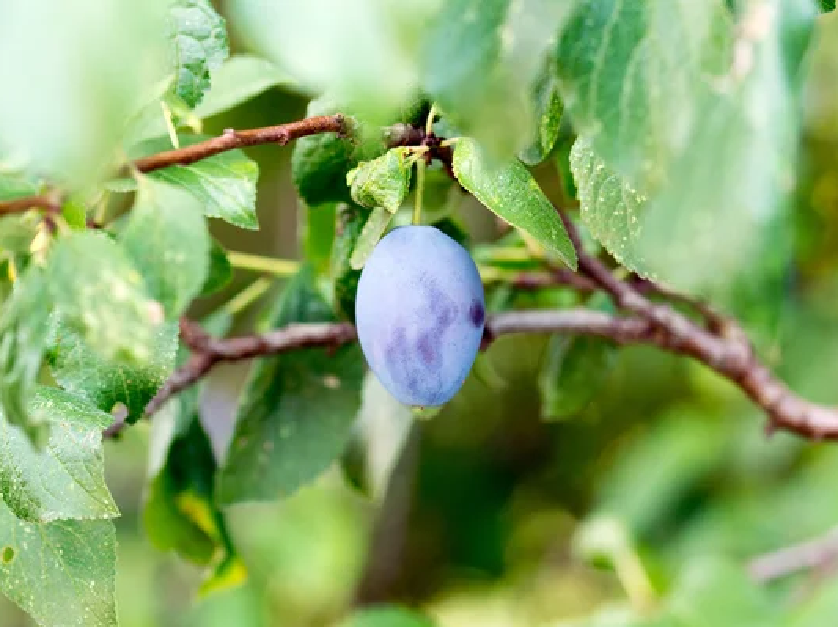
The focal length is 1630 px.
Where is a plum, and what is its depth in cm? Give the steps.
Pixel: (420, 315)
Edge pixels: (417, 227), (423, 406)
Apparent span = √((423 - 417)² + (406 - 227)²) = 179 px
Actual span ≈ 4.2 cm
Depth = focal length × actual span / apparent span = 1630 × 4.2 / 179 = 38.2 cm
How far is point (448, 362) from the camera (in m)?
0.384
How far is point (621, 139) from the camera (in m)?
0.319
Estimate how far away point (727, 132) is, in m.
0.309
